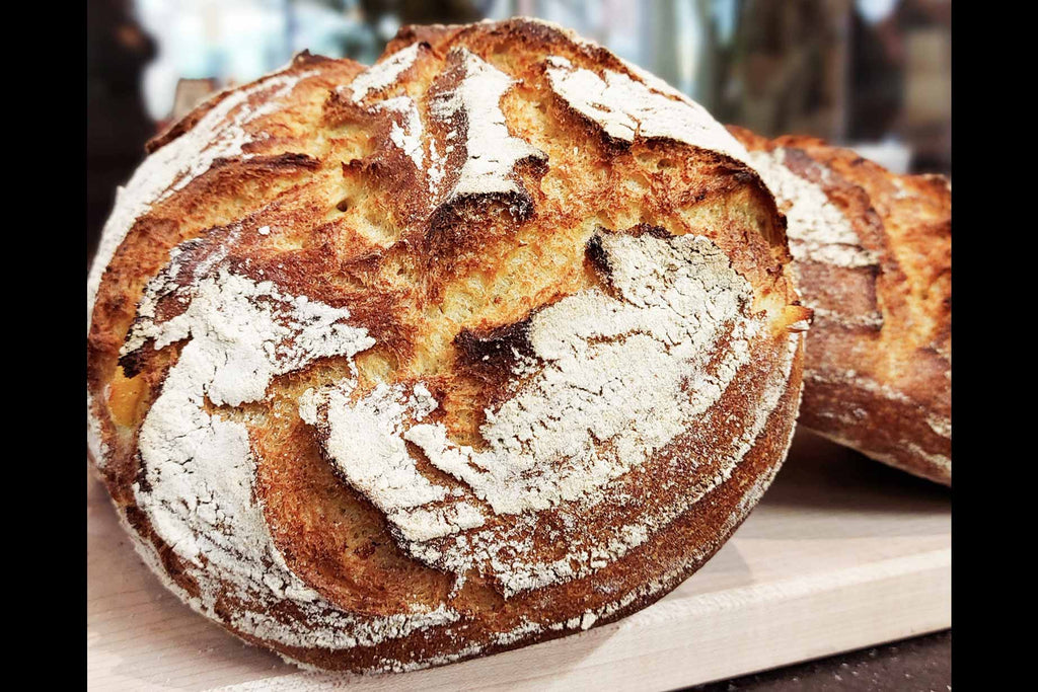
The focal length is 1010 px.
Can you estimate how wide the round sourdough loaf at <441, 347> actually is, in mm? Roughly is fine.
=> 235 millimetres.
